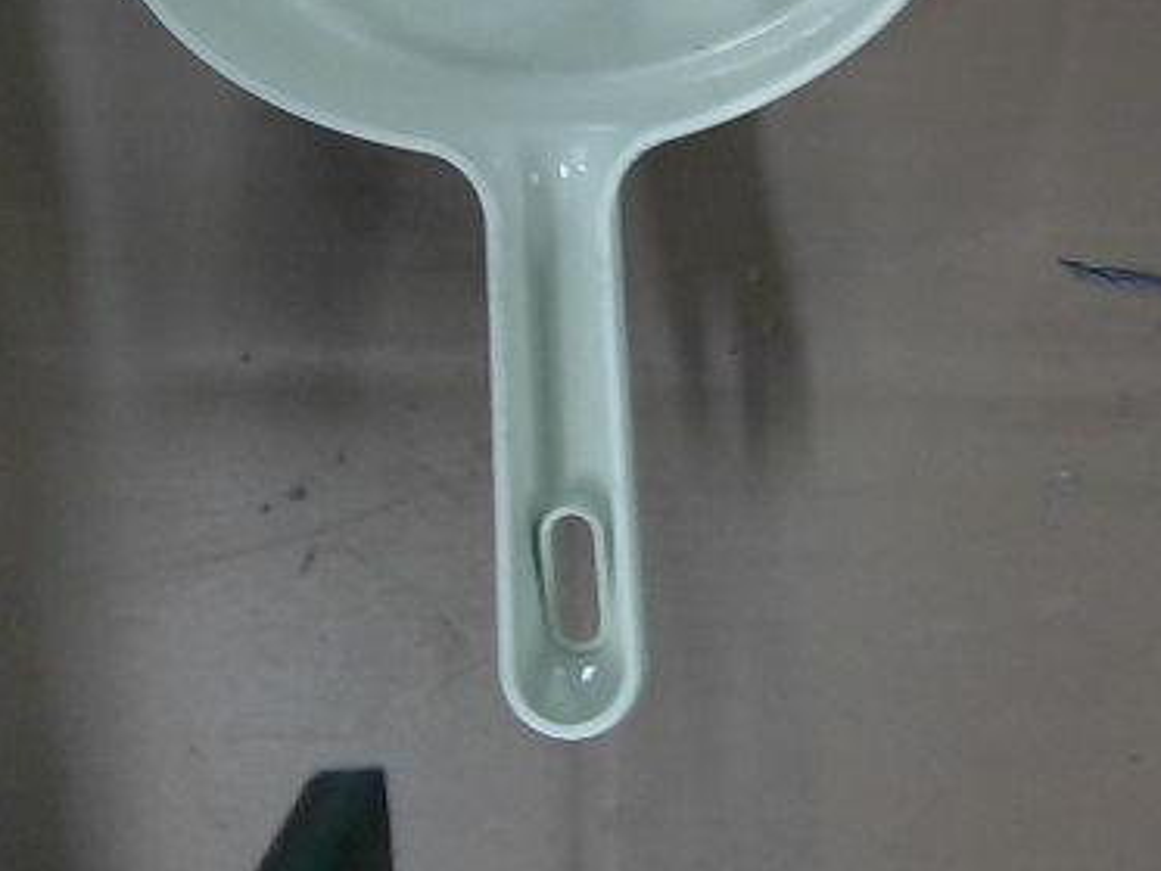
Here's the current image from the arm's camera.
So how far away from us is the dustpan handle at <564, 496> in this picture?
Roughly 32.1 cm.

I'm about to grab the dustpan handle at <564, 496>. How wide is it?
Roughly 3.0 cm.

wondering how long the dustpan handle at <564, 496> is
Roughly 12.9 cm.

